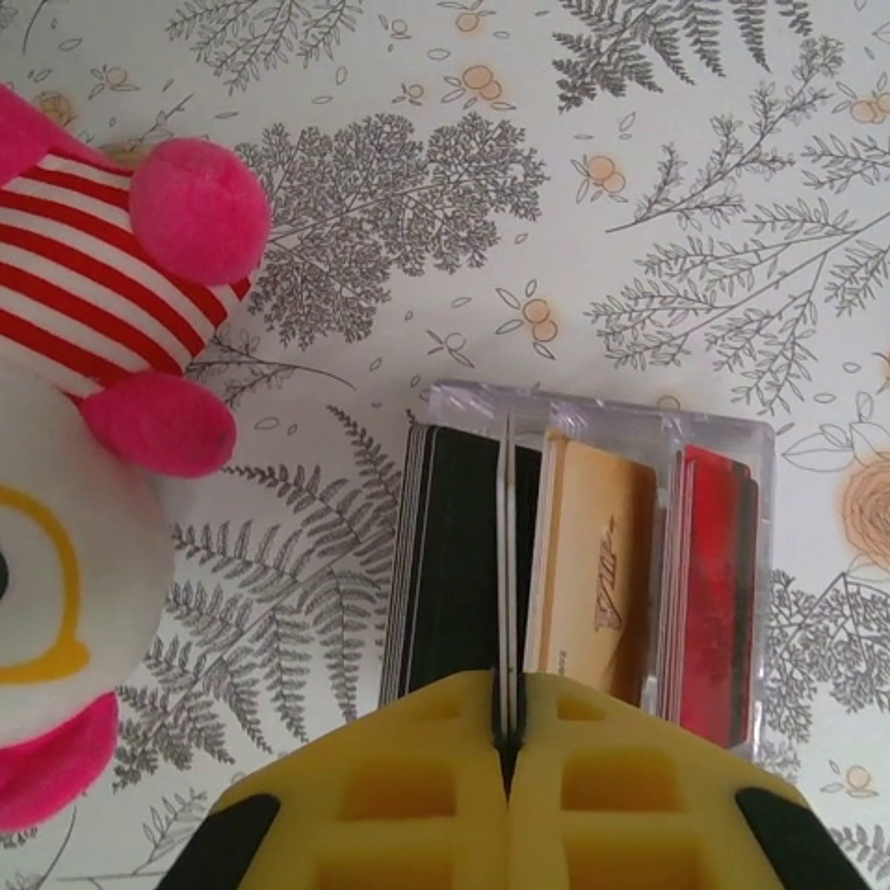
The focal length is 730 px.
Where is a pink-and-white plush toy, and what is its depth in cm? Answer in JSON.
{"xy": [84, 274], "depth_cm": 20.1}
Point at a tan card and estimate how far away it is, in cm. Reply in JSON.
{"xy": [591, 636], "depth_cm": 20.1}
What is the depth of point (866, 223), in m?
0.27
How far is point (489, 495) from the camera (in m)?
0.19
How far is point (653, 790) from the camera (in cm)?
7.1
